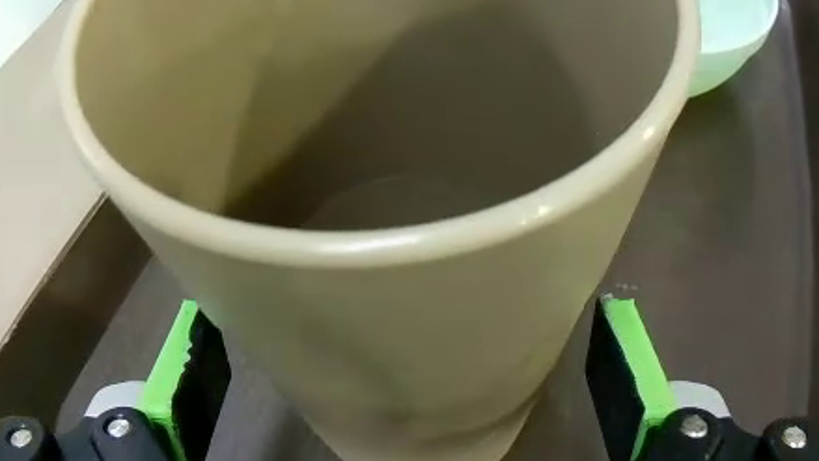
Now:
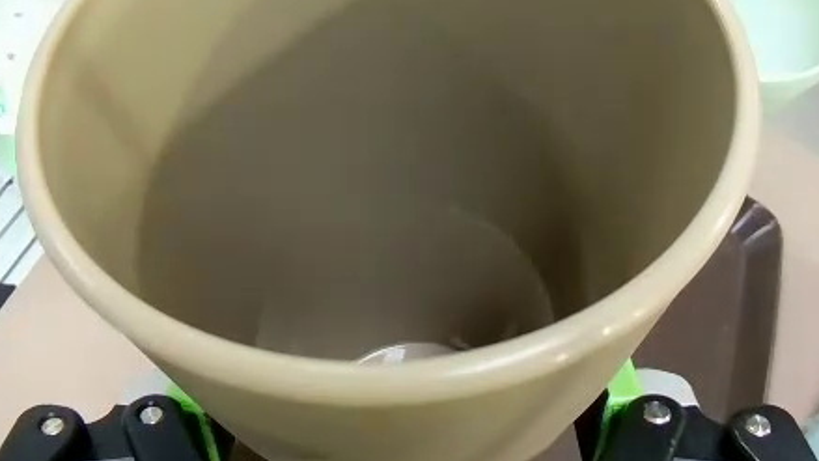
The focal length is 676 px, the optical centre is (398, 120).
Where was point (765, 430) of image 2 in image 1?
on the gripper
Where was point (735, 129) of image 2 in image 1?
on the gripper
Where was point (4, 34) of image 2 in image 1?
out of view
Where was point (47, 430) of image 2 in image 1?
on the gripper
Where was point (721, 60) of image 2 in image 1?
on the gripper
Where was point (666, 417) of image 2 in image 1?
on the gripper
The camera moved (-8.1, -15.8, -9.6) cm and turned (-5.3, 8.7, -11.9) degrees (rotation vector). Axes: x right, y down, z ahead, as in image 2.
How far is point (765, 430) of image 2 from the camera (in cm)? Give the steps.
Match in image 1: it moves with the camera, so can't triangulate
Depth by eye ≈ 8.7 cm
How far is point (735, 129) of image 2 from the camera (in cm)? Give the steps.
Match in image 1: it moves with the camera, so can't triangulate
Depth by eye ≈ 6.8 cm
